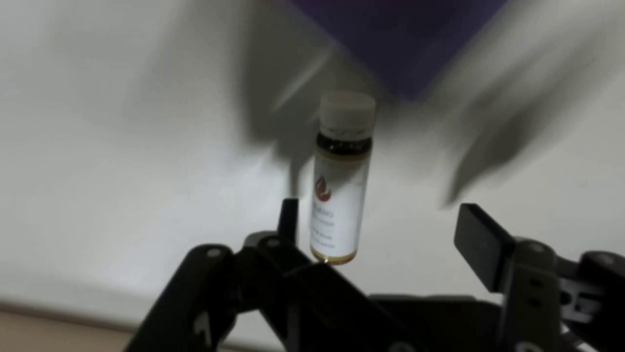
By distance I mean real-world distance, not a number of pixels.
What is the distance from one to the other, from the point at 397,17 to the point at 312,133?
0.059 metres

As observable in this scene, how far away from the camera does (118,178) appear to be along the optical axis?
0.567 ft

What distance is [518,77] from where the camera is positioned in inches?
6.11

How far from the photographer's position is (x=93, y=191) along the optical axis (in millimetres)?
176

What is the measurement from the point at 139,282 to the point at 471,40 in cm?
21.2

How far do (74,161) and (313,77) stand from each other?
4.65 inches

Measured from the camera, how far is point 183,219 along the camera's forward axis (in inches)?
7.35

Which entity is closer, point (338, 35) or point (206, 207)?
point (338, 35)

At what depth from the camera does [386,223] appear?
19.3 cm

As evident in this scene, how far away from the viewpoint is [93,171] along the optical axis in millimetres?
171

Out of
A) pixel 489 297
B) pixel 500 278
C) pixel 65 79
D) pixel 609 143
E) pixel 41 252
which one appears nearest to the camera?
pixel 500 278

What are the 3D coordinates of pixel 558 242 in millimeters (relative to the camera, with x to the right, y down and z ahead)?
(139, 37, 204)

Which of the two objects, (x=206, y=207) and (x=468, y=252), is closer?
(x=468, y=252)

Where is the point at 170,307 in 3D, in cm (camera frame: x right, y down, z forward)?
(-3.5, 3.2, 8.8)

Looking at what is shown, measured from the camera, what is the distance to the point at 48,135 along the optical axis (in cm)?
16.1

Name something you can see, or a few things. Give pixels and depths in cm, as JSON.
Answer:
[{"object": "small bottle", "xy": [339, 210], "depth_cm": 15.8}, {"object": "white table", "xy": [146, 196], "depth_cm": 17.9}]

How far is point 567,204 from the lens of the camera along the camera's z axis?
0.191m

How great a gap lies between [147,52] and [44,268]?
143 mm
